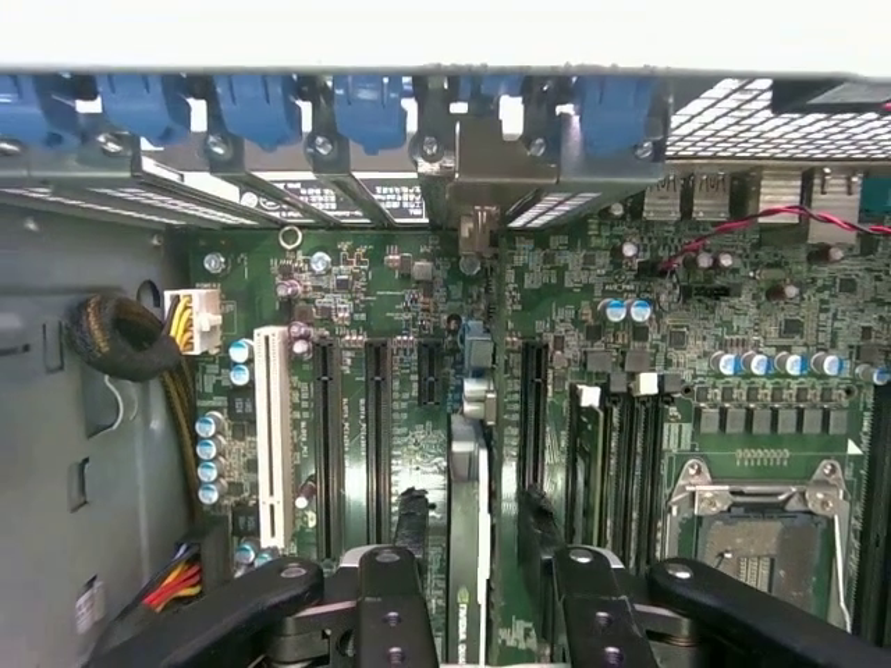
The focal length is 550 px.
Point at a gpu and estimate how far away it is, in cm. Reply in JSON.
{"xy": [469, 529], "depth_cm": 15.3}
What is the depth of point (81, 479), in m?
0.16
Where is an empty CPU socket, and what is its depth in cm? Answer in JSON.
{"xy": [759, 522], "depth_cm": 22.3}
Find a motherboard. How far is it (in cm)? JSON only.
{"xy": [405, 404], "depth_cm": 22.0}
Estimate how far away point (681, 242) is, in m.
0.21
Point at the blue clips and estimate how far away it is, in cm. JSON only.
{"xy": [369, 113], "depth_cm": 9.2}
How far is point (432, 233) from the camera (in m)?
0.21
